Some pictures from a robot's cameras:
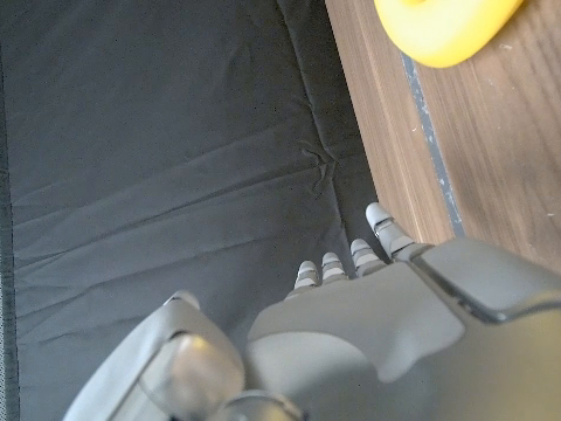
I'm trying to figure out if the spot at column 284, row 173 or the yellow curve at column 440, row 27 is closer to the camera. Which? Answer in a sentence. Weighing the spot at column 284, row 173 against the yellow curve at column 440, row 27 for camera distance, the nearer is the yellow curve at column 440, row 27.
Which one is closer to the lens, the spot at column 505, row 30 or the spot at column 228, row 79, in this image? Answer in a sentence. The spot at column 505, row 30 and the spot at column 228, row 79 differ in depth, and the closer of them is the spot at column 505, row 30.
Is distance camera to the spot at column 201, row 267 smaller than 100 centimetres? Yep
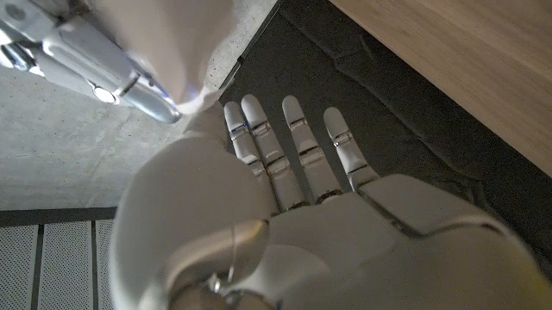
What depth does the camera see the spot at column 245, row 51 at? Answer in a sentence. Along the camera's viewing axis, the spot at column 245, row 51 is 81.4 centimetres out.
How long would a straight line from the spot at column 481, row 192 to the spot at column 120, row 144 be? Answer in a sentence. Going straight from the spot at column 481, row 192 to the spot at column 120, row 144 covers 126.0 centimetres.
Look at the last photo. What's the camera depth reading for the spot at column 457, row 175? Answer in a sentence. Relative to the camera, the spot at column 457, row 175 sits at a depth of 37.7 centimetres.
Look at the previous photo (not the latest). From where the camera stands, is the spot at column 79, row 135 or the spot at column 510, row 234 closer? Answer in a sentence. Between the spot at column 79, row 135 and the spot at column 510, row 234, the one closer to the camera is the spot at column 510, row 234.
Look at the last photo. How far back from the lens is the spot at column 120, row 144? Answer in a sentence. The depth at the spot at column 120, row 144 is 92.3 centimetres.
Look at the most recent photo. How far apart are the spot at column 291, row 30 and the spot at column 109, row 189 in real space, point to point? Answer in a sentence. The actual distance between the spot at column 291, row 30 and the spot at column 109, row 189 is close to 122.4 centimetres.
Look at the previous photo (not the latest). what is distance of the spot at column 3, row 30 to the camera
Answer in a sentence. Along the camera's viewing axis, the spot at column 3, row 30 is 74.4 centimetres out.
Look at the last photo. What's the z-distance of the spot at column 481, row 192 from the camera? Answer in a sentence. The range from the camera to the spot at column 481, row 192 is 35.7 centimetres.
